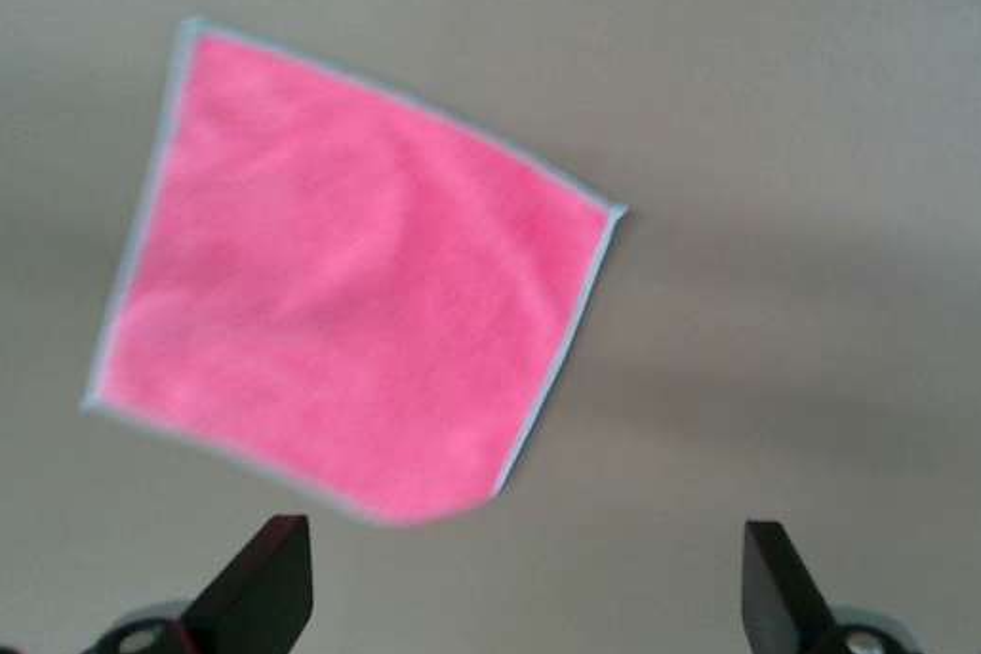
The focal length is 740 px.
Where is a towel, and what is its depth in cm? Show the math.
Position in the image: (355, 283)
Opposite edges: (142, 209), (554, 373)
Size in pixels = √((554 - 142)² + (373 - 209)²) = 443 px
Physical size ≈ 24.0 cm
Depth = focal length × physical size / size in pixels = 740 × 24.0 / 443 = 40.1 cm
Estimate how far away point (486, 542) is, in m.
0.449
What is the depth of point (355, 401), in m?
0.423
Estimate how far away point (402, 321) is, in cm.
41.0
